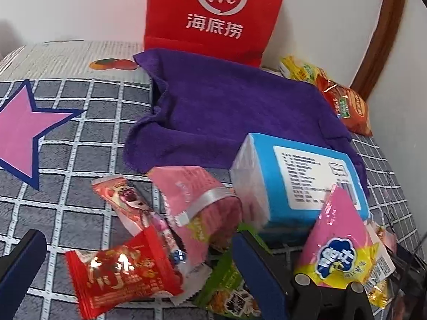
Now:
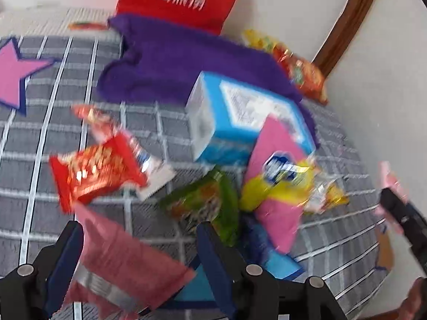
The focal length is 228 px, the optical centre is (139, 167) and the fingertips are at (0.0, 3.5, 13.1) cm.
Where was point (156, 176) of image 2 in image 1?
[192, 280]
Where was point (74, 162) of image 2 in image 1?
[95, 264]
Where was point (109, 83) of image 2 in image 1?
[138, 147]
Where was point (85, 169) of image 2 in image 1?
[108, 275]
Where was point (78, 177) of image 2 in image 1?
[100, 283]
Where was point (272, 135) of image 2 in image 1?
[333, 216]
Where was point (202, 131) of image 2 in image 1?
[252, 214]
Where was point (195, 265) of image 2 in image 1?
out of view
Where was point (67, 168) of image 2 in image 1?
[86, 270]
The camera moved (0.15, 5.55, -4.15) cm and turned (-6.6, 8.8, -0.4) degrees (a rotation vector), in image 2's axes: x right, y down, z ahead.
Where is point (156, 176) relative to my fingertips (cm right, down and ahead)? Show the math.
Match in image 1: (192, 280)
Lens distortion: too large to triangulate
Depth by eye ≈ 20.6 cm
Right of the camera = (x - centre x) * depth / focal length = (156 - 139) * 20.6 / 228 = 1.5 cm
Down from the camera = (y - centre y) * depth / focal length = (176 - 167) * 20.6 / 228 = 0.8 cm
From the fingertips = (right, down, depth) - fingertips = (1.5, 0.8, 20.6) - (0.0, 3.5, 13.1) = (1.5, -2.7, 7.5) cm
Would closing now pinch that exact spot? no
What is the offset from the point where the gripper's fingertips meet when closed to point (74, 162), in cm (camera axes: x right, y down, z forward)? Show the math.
Match in image 1: (95, 264)
Lens distortion: too large to triangulate
Depth by eye ≈ 19.0 cm
Right of the camera ≈ -5.6 cm
Down from the camera ≈ -0.4 cm
From the fingertips = (right, down, depth) - fingertips = (-5.6, -0.4, 19.0) - (0.0, 3.5, 13.1) = (-5.6, -3.9, 5.9) cm
Would closing now pinch that exact spot? no
